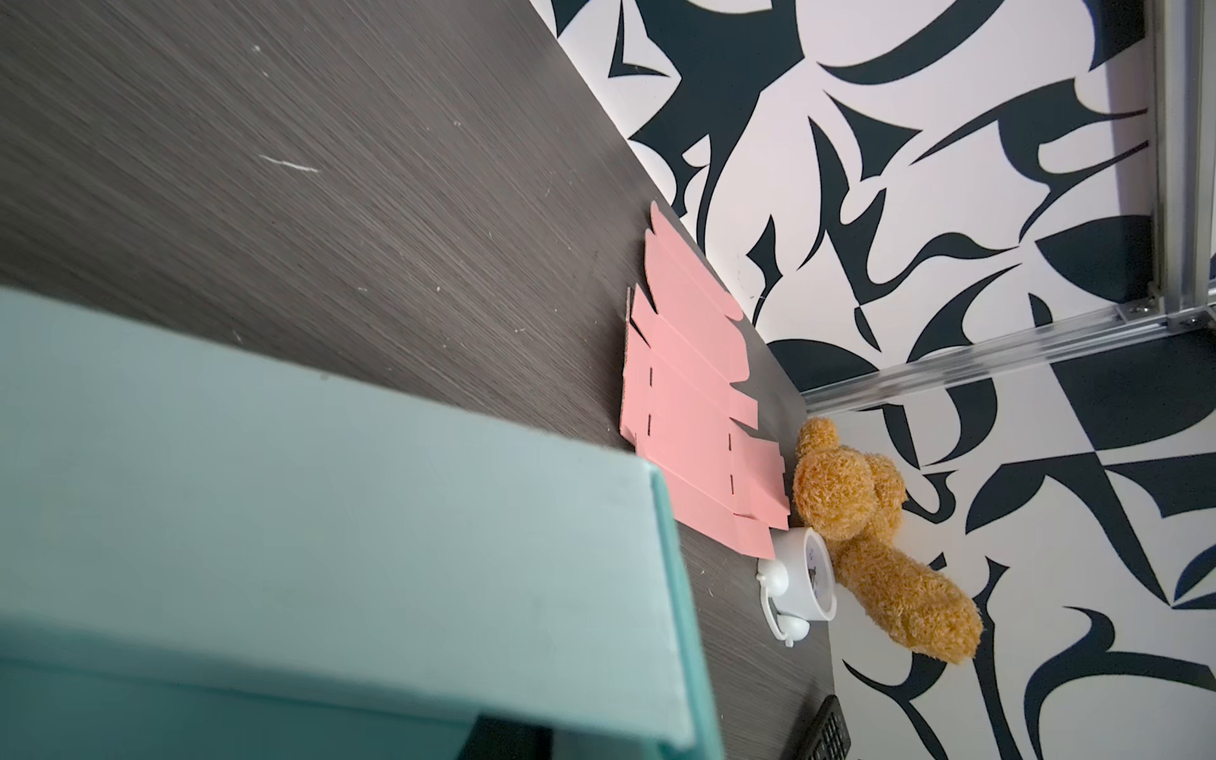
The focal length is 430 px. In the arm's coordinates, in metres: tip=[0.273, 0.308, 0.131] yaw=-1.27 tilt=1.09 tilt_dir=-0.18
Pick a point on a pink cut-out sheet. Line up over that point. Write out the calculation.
Pink cut-out sheet: at (686, 352)
Where the gripper would land: (378, 614)
Gap right in the image ~ 0.266 m
Gap up in the image ~ 0.217 m
Image right, in the arm's axes = (cos(yaw), sin(yaw)) = (cos(-1.27), sin(-1.27)) = (0.296, -0.955)
Image up, in the arm's axes = (-sin(yaw), cos(yaw)) = (0.955, 0.296)
Move = gap right * image right + gap up * image up = 0.266 * (0.296, -0.955) + 0.217 * (0.955, 0.296) = (0.286, -0.190) m
Target = tip + move = (0.273, 0.308) + (0.286, -0.190) = (0.559, 0.118) m
Length of the move = sqrt(0.286**2 + (-0.190)**2) = 0.343 m
Lined up to begin with (within 0.02 m)? 0.343 >= 0.02, so no
